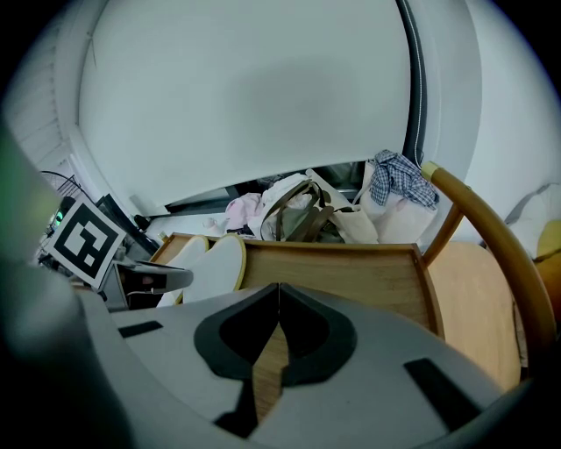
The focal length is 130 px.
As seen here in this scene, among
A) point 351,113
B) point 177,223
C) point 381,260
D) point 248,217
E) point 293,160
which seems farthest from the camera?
point 177,223

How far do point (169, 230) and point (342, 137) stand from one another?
5.014ft

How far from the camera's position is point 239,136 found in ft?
1.57

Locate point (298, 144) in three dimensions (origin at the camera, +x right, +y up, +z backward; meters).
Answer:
(0.062, 0.313, -0.481)

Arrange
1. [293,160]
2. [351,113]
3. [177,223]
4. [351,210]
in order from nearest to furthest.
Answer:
1. [351,210]
2. [351,113]
3. [293,160]
4. [177,223]

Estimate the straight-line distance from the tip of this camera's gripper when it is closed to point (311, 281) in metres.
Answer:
0.10

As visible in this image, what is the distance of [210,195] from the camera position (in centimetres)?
101.0

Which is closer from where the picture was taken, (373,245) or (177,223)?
(373,245)

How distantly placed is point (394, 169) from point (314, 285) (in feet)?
1.45

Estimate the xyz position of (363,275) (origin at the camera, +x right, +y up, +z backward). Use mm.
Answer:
(121, -80, -173)

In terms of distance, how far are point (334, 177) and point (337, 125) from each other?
378mm

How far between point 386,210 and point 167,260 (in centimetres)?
71.4

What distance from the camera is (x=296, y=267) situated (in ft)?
0.70

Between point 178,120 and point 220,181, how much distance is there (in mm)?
372

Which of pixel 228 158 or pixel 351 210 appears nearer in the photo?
pixel 351 210

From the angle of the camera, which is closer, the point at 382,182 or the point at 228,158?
the point at 382,182

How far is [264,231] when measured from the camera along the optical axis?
533 mm

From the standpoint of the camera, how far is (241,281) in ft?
0.65

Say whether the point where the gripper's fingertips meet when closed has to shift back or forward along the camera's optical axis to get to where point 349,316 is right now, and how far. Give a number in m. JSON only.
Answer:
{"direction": "back", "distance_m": 0.048}

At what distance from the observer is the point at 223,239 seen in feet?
0.85

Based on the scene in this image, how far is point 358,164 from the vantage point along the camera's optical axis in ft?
2.07

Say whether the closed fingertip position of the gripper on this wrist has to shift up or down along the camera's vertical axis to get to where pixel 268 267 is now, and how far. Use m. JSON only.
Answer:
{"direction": "down", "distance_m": 0.027}

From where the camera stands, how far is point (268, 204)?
539mm

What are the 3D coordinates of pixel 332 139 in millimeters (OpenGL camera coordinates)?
(194, 322, -448)

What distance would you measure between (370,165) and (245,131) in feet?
1.72

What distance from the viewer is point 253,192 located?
822 millimetres

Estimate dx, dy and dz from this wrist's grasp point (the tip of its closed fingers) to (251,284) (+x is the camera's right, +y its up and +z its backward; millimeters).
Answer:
(-46, -51, -100)
